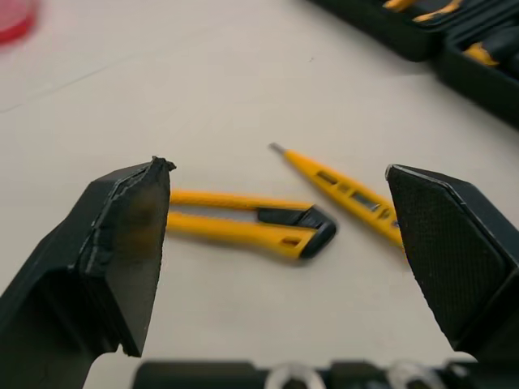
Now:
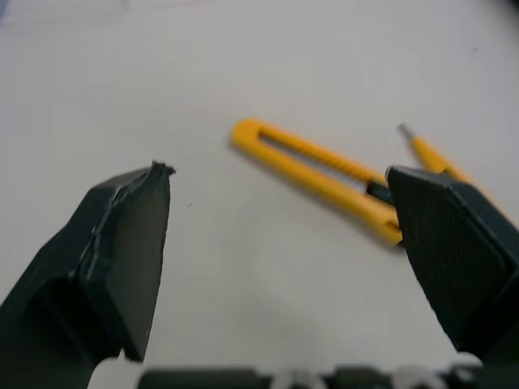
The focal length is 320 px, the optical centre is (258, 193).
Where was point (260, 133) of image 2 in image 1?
hidden
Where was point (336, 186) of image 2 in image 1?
[227, 224]
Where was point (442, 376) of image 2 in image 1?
on the gripper
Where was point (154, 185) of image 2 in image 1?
on the gripper
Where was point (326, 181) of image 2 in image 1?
[216, 223]
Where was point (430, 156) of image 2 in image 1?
[303, 165]
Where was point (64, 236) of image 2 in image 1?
on the gripper
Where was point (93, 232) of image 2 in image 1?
on the gripper
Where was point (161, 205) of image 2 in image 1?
on the gripper
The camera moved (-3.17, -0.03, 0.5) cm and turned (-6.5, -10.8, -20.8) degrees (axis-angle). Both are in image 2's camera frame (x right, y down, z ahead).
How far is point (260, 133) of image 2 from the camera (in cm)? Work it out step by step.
Same point in image 1: hidden, so can't triangulate
Estimated depth ≈ 22.5 cm
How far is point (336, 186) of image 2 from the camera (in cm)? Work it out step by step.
Same point in image 1: (227, 224)
Lens distortion: small
With the camera's turn undone = (227, 224) rotated by (6.5, 10.8, 20.8) degrees = (284, 186)
Parallax in x = 284 − 336 = -52 px
Pixels from centre = 284 − 258 = 26 px
Depth = (focal length × move right − pixels from centre × move ahead) ÷ parallax = (320 × (-3.17) − 26 × 0.5) ÷ (-52) = (-1014.4 − 13) ÷ (-52) = -1027.4 ÷ (-52) = 19.8 cm
